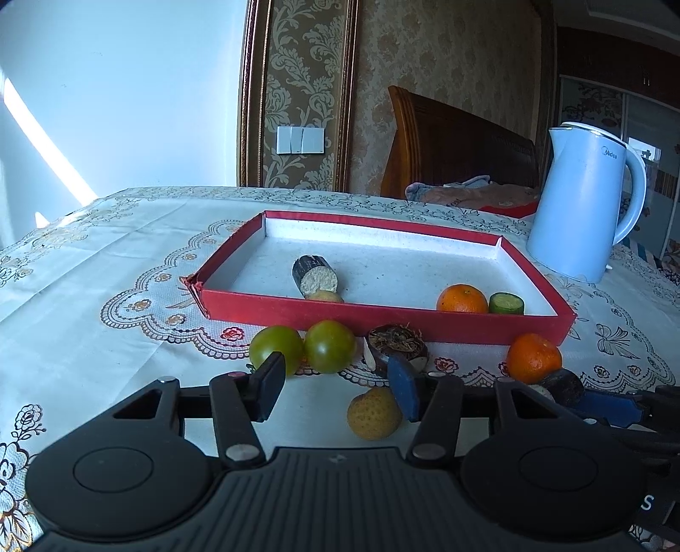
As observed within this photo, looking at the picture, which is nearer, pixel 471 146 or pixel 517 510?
pixel 517 510

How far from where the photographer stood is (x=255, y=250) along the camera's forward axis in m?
0.354

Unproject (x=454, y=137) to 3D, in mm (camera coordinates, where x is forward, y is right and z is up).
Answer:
(1351, 572, 703)

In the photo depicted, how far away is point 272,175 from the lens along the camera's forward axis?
3.098 feet

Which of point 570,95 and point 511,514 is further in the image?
point 570,95

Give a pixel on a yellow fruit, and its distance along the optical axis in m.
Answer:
[374, 413], 0.150 m

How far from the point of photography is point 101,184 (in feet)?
2.267

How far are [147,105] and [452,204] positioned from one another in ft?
3.381

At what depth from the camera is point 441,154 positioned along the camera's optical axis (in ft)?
4.253

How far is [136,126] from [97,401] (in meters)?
0.843

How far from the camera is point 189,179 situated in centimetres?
83.4

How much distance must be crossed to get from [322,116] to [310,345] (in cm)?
96.8

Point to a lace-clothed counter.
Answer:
(106, 263)

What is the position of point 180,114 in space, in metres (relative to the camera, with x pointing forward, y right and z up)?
(0.733, -0.442, 0.477)

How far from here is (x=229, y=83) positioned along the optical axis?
0.749 meters

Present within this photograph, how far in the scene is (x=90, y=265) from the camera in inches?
11.76

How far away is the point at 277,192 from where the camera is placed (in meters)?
0.629

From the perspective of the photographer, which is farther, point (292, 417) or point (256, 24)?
point (256, 24)

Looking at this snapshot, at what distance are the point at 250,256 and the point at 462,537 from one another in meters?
0.331
